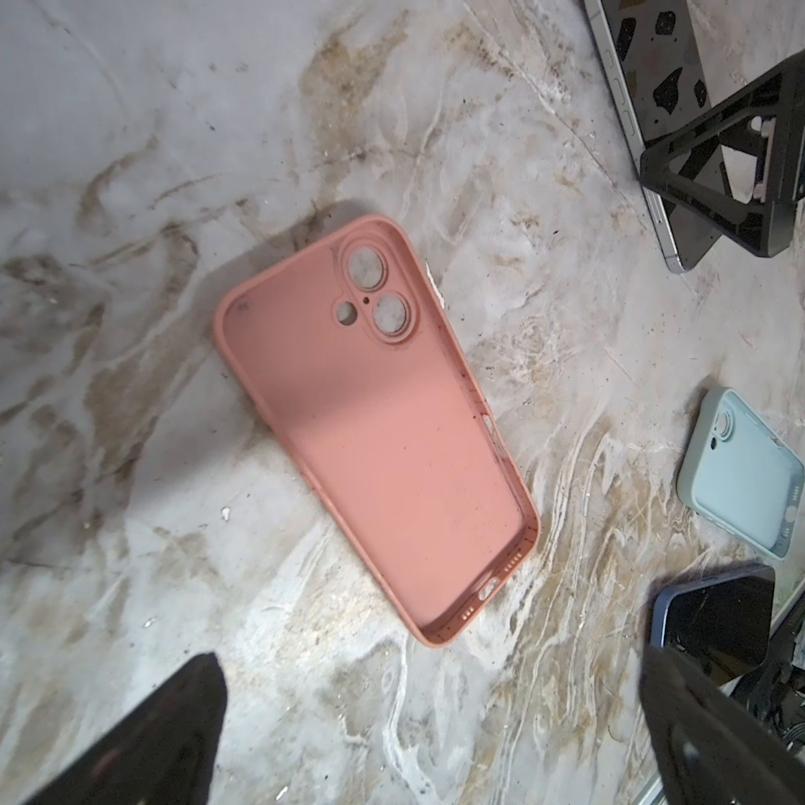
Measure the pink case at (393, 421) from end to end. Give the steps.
Physical size ≈ 15.6 cm
Edges: (289, 257), (500, 589)
Size in the image = √((500 - 289)² + (589 - 257)²) = 393 px
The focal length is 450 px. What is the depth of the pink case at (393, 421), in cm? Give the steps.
Distance = focal length · physical size / size in the image = 450 · 15.6 / 393 = 17.9 cm
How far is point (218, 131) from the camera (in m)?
0.142
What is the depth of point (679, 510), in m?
0.283
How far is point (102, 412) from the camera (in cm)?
13.1
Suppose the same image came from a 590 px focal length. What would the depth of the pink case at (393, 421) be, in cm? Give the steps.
Distance = focal length · physical size / size in the image = 590 · 15.6 / 393 = 23.4 cm
